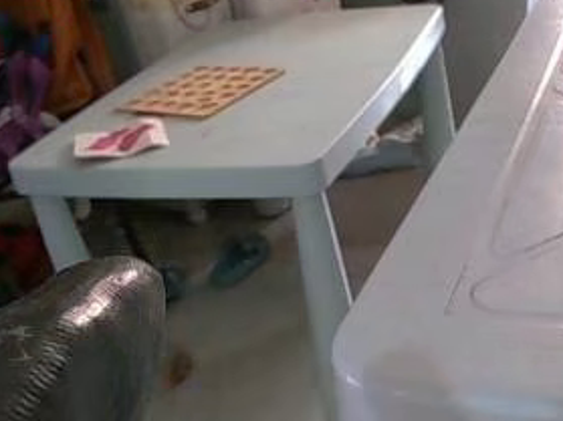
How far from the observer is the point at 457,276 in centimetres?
24.6

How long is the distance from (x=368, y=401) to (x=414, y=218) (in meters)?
0.09

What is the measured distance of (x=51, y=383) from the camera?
7.1 cm

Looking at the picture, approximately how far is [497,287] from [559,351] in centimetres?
3.5

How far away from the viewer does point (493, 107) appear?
1.192 ft

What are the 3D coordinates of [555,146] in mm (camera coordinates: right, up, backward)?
(107, 25, -311)

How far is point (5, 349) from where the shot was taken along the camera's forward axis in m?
0.07

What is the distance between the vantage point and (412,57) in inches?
54.10

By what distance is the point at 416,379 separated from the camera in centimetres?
20.6

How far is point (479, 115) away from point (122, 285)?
0.956 feet

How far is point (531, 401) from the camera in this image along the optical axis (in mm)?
192

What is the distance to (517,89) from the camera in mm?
376

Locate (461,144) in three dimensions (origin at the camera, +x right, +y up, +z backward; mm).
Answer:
(75, 27, -336)

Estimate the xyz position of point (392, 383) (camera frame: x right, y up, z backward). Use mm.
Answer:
(29, -45, -207)

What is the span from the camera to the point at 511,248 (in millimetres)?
254

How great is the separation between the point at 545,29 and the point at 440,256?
0.793ft
